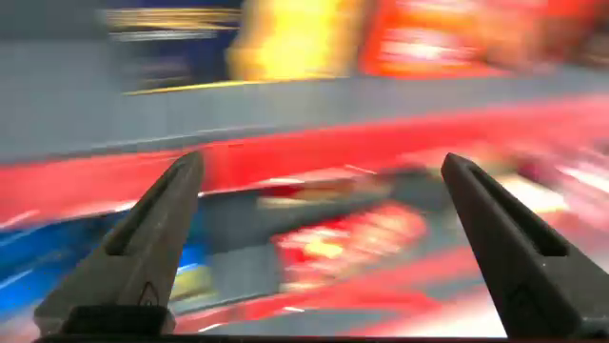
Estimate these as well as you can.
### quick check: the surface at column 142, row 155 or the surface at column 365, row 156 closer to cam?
surface at column 142, row 155

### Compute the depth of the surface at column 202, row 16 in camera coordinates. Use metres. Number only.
0.211

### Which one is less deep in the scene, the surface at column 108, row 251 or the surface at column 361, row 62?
surface at column 108, row 251

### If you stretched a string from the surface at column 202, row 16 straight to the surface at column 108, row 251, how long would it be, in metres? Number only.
0.184

